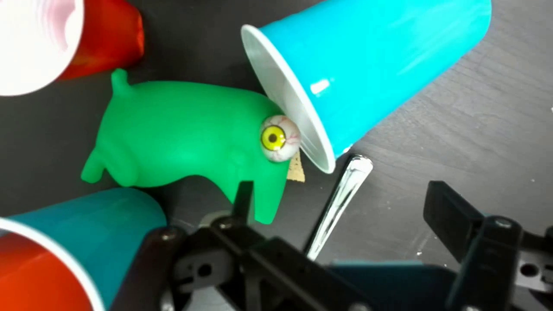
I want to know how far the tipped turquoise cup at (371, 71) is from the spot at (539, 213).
20.5 centimetres
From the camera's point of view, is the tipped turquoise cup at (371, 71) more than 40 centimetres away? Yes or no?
No
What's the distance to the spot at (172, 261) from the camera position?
9.5 centimetres
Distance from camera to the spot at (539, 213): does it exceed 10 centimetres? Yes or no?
Yes
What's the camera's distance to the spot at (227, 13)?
22.7 centimetres
